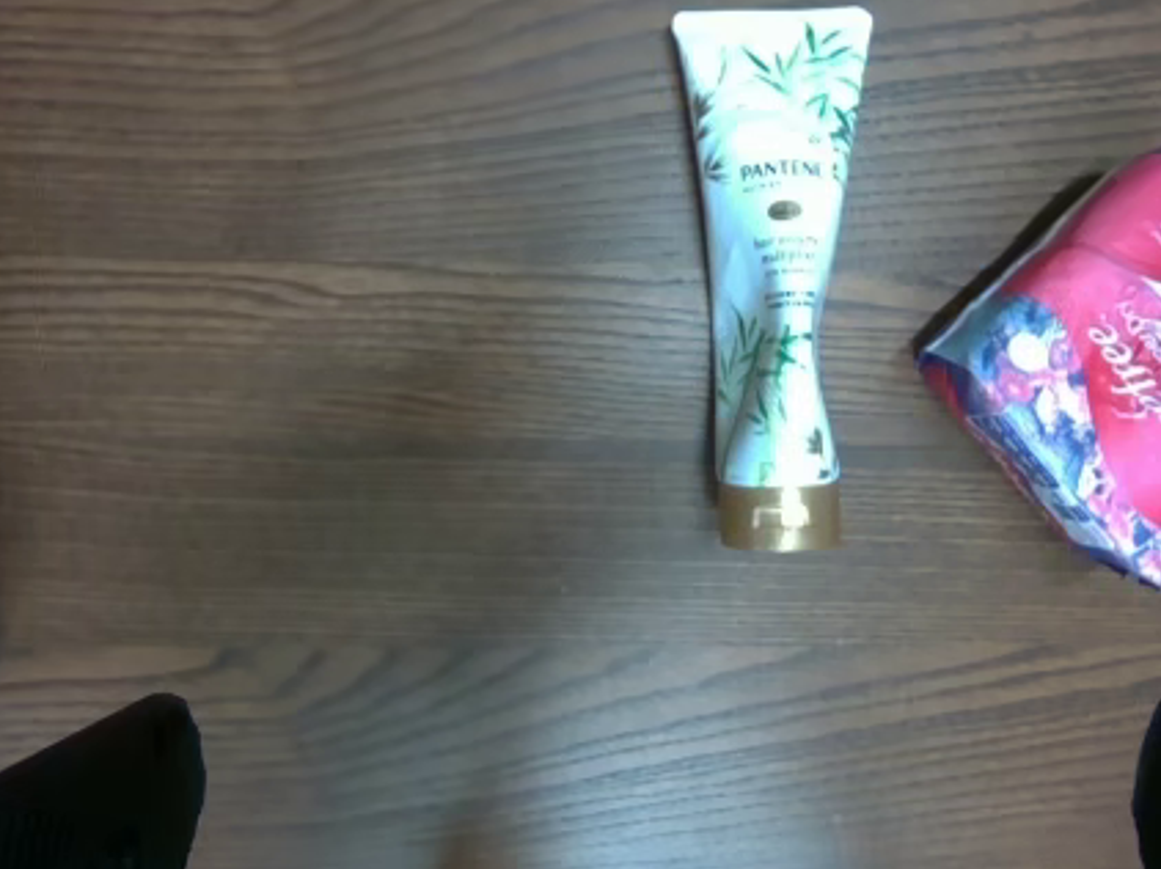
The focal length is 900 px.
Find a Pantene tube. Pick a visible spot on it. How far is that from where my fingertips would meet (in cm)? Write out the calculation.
Where the fingertips would meet: pixel (643, 748), depth ≈ 9.5 cm
Pantene tube: pixel (768, 61), depth ≈ 34.2 cm
Ahead = object depth − fingertip depth = 34.2 − 9.5 = 24.7 cm
Right of the fingertips ≈ 4.6 cm
Down from the fingertips ≈ -17.6 cm
Total distance = √(ahead² + right² + down²) = √(24.7² + 4.6² + (-17.6)²) = 30.7 cm
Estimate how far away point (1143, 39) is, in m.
0.377
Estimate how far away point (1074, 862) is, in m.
0.417
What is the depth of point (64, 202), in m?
0.353
